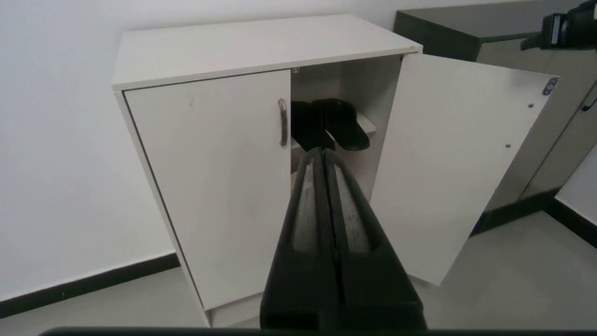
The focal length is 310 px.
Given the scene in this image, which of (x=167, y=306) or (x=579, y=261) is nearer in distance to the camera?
(x=167, y=306)

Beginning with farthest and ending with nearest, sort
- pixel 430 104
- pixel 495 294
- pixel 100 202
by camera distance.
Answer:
pixel 495 294, pixel 100 202, pixel 430 104

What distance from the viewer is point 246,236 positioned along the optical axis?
70.3 cm

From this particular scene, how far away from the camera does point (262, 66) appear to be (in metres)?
0.488

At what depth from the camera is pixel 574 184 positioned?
141.6 centimetres

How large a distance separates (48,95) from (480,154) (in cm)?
93.4

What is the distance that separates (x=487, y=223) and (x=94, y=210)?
148.2 centimetres

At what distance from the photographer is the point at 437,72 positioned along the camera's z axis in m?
0.606

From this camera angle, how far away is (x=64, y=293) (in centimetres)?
93.5

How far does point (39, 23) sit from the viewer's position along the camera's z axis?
21.93 inches

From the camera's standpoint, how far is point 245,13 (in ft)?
2.216

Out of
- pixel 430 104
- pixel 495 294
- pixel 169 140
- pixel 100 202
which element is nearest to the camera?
pixel 169 140

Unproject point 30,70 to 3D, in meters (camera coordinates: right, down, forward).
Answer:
(-0.530, -0.200, 0.591)

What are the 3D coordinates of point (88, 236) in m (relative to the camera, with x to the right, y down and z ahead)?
(-0.604, 0.186, 0.860)

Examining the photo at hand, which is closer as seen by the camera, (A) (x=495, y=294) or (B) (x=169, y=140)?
(B) (x=169, y=140)

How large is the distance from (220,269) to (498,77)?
0.726 metres

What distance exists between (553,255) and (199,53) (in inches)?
63.15

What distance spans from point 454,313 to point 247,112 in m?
1.040

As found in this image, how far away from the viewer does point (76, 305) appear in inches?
36.90

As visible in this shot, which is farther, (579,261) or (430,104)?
(579,261)

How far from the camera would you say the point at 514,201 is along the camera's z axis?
4.245 ft

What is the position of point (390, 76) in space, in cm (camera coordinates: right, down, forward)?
(19.7, -20.5, 65.0)

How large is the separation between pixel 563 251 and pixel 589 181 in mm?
344
